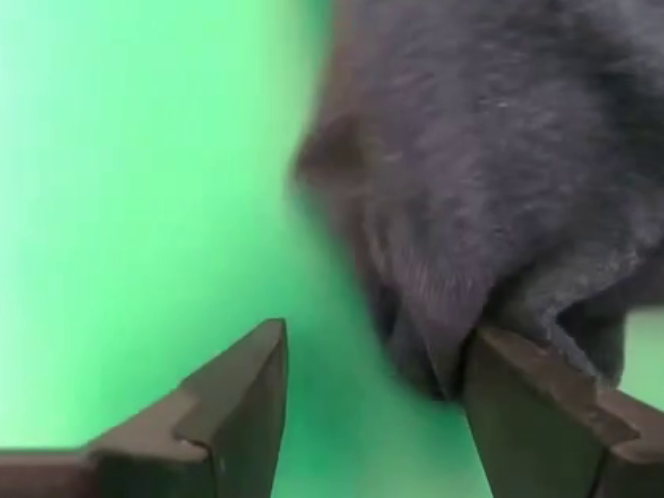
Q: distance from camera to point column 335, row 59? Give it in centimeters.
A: 11.4 cm
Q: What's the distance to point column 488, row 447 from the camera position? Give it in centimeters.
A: 9.5 cm
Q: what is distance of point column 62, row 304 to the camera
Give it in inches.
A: 4.5 in
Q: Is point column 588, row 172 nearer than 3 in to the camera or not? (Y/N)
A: N
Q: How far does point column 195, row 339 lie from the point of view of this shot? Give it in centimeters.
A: 11.3 cm
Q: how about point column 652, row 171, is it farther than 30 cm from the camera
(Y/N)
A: N
